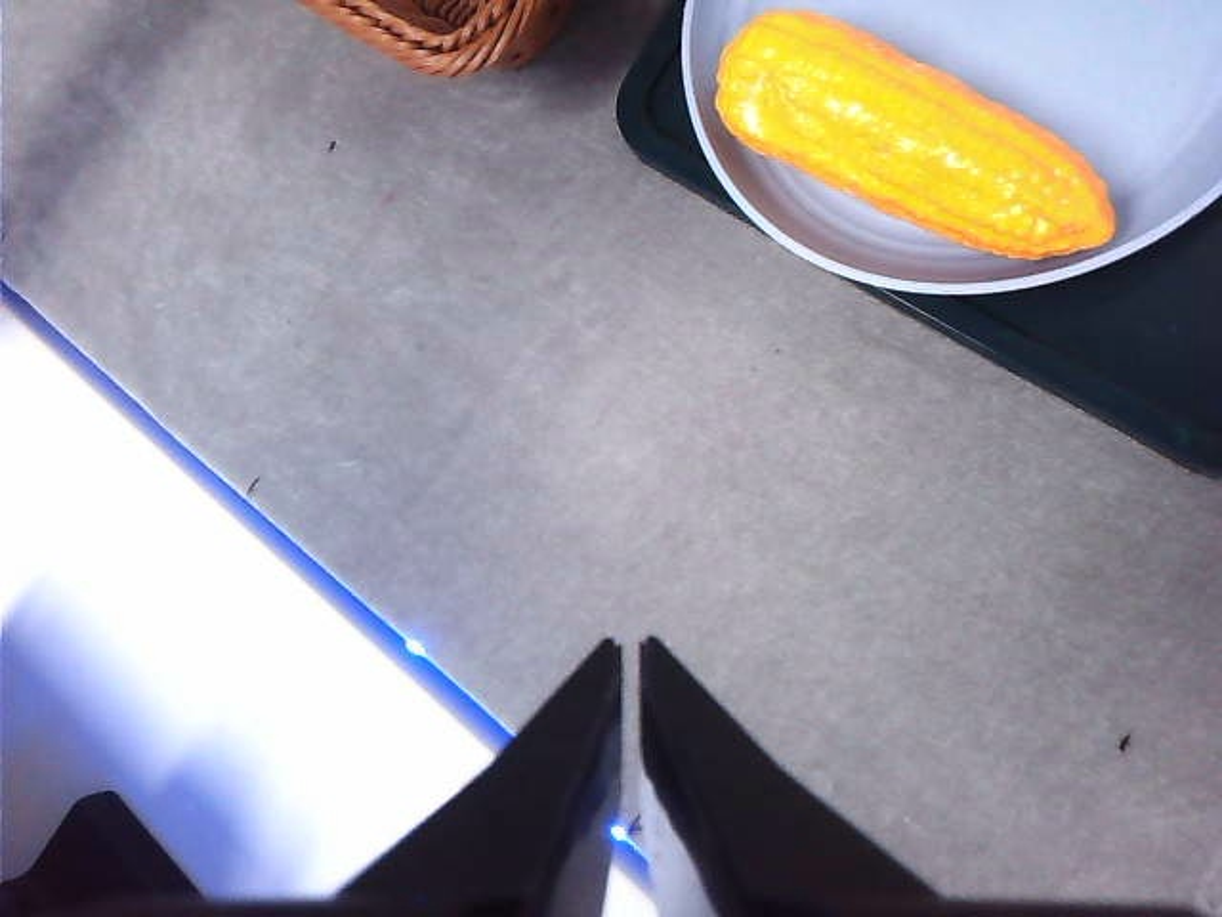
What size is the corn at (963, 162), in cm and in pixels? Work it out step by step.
Real size ≈ 13.5 cm
Endpoints: (724, 50), (1111, 232)
Apparent size = √((1111 - 724)² + (232 - 50)²) = 428 px
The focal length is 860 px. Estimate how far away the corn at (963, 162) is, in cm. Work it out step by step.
Distance from the camera = focal length · real size / apparent size = 860 · 13.5 / 428 = 27.1 cm
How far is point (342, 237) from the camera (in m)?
0.39
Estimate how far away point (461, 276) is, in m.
0.37
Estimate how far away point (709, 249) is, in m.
0.33
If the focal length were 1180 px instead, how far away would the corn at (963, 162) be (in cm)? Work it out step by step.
Distance from the camera = focal length · real size / apparent size = 1180 · 13.5 / 428 = 37.2 cm
